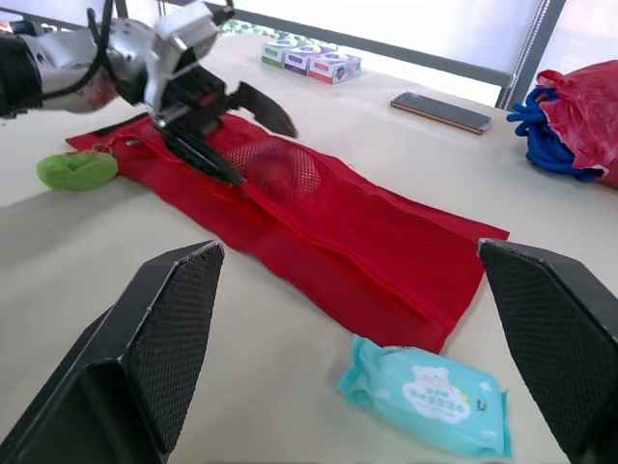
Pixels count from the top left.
Input: For this image, determine the depth of the point at <153, 189>. Answer in a sentence.
Output: The photo places the point at <153, 189> at a depth of 373mm.
Input: How far back from the lens is the point at <524, 180>? Tell me briefly.
Output: The point at <524, 180> lies at roughly 463mm from the camera.
Input: Estimate the distance that separates the point at <153, 189> and the point at <163, 81>. Answer in a sentence.
Output: The straight-line distance between the point at <153, 189> and the point at <163, 81> is 114mm.
Input: Estimate depth: the point at <450, 119>. Answer in a sentence.
Output: Seen from the camera, the point at <450, 119> lies at a depth of 576mm.
Input: How far does the point at <47, 92> sit from the point at <446, 387>? Answer in a sentence.
Output: distance from the point at <446, 387> to the point at <47, 92> is roughly 365mm
Input: Relative to the camera, is the point at <446, 387> nearer than the point at <47, 92>?
Output: Yes
